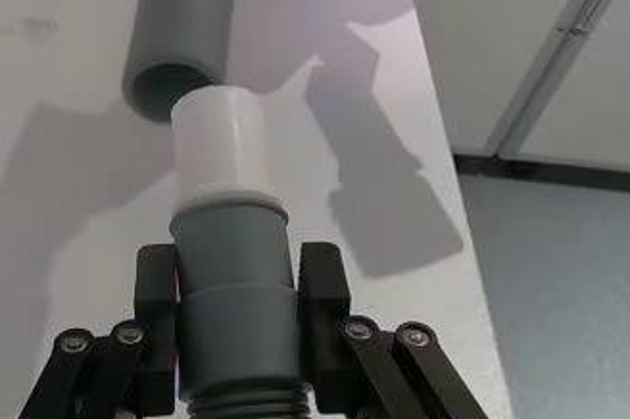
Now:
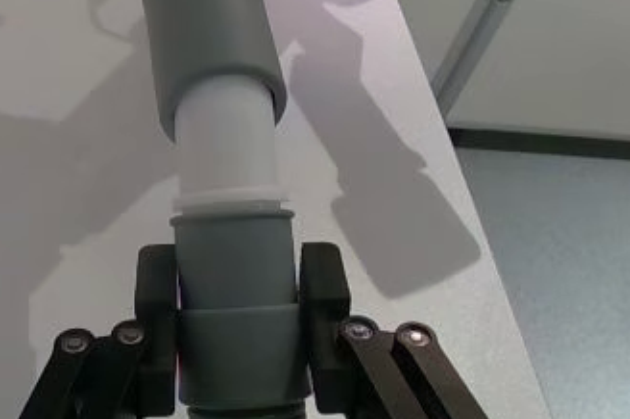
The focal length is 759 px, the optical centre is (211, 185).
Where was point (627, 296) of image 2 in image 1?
out of view
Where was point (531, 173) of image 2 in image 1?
[607, 211]
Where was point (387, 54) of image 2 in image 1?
[401, 69]
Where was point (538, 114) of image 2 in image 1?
[616, 151]
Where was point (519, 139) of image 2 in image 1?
[597, 176]
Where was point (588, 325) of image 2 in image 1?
out of view
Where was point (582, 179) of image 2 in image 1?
out of view
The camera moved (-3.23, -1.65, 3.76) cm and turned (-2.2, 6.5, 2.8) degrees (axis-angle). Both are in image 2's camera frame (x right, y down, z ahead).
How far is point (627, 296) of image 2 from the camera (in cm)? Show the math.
Same point in image 1: out of view, so can't triangulate
Estimated depth ≈ 121.9 cm
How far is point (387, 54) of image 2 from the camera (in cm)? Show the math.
Same point in image 1: (401, 69)
Lens distortion: small
With the camera's turn undone = (401, 69) rotated by (2.2, -6.5, -2.8) degrees = (306, 35)
Disparity in x = 306 − 387 = -81 px
Pixels from centre = 306 − 211 = 95 px
Depth = (focal length × move right − pixels from centre × move ahead) / disparity = (759 × (-3.23) − 95 × 3.76) / (-81) = (-2451.57 − 357.2) / (-81) = -2808.77 / (-81) = 34.7 cm
